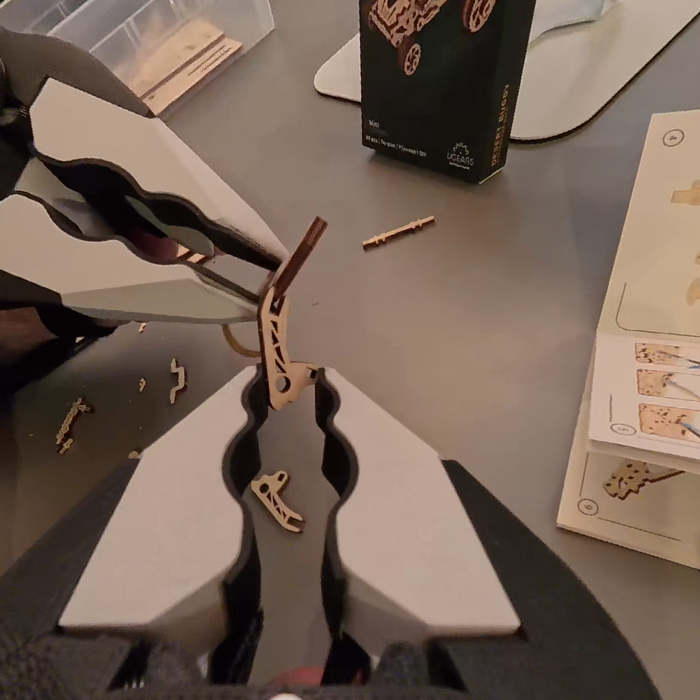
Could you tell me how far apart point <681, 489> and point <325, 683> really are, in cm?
14.5 cm.

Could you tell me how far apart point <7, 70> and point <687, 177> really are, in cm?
24.9 cm.

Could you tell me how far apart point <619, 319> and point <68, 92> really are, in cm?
22.3 cm.

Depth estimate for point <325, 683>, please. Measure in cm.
15.2 cm.

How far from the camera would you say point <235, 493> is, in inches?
3.4 in.

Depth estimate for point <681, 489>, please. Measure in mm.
168 mm.

